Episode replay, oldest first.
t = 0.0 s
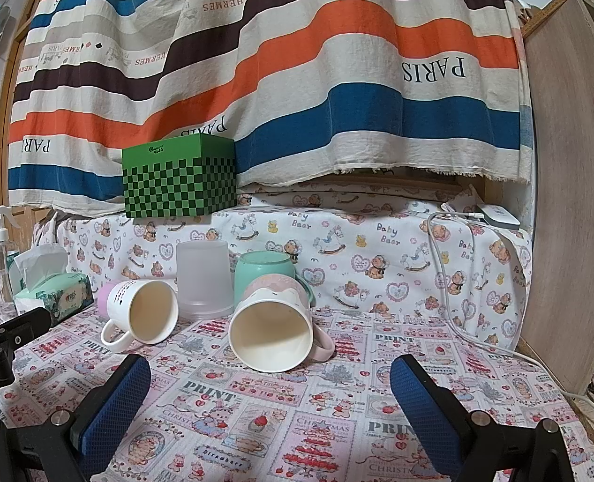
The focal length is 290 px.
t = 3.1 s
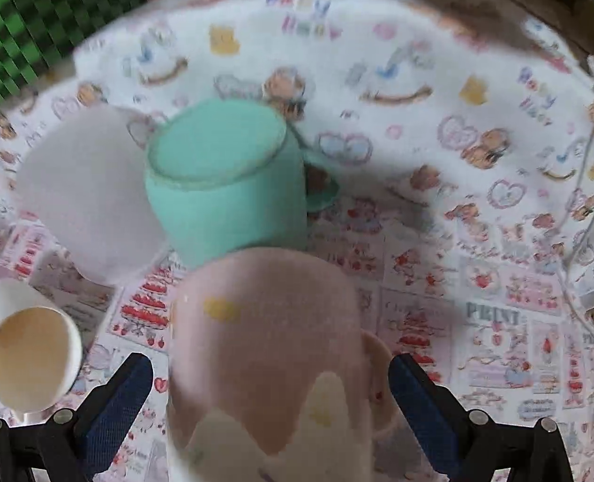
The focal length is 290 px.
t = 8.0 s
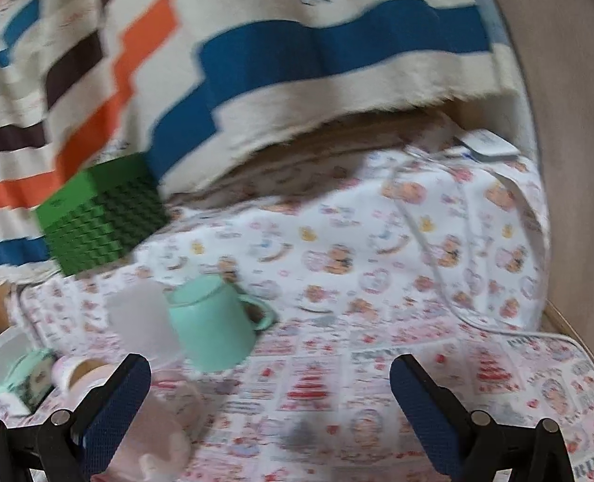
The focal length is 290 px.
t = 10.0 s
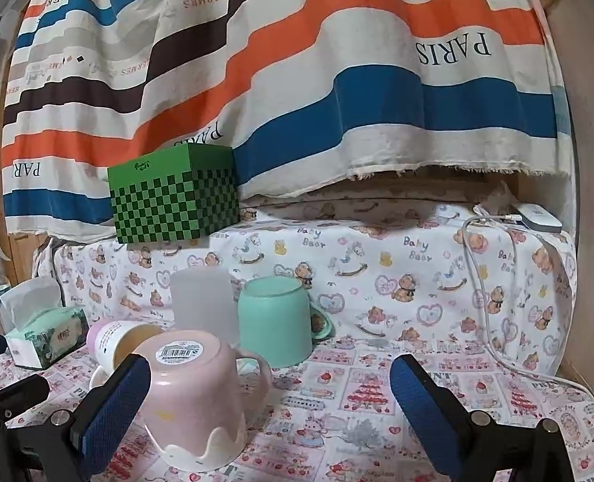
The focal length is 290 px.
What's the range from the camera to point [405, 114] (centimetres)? 25.6 cm.
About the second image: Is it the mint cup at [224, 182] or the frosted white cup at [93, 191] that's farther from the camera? The frosted white cup.
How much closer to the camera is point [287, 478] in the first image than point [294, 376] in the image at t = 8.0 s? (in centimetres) 12.0 cm.
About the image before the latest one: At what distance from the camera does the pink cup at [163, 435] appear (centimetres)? 16.7 cm.
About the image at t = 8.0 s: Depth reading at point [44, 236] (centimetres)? 33.9 cm.
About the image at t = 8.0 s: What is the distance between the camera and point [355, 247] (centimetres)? 31.2 cm.
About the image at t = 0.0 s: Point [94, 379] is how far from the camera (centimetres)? 22.2 cm.
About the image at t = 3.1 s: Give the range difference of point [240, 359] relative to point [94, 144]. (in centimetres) -4.5 cm.
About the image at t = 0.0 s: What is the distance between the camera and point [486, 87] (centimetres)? 34.0 cm.
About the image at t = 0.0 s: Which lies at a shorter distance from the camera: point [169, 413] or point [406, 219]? Point [169, 413].
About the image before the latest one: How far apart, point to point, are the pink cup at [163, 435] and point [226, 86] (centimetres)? 28.4 cm.
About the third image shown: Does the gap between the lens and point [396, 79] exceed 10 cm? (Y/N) Y.
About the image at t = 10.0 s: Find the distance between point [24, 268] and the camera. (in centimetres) 89.5 cm.
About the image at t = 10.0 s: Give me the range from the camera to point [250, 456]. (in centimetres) 17.8 cm.
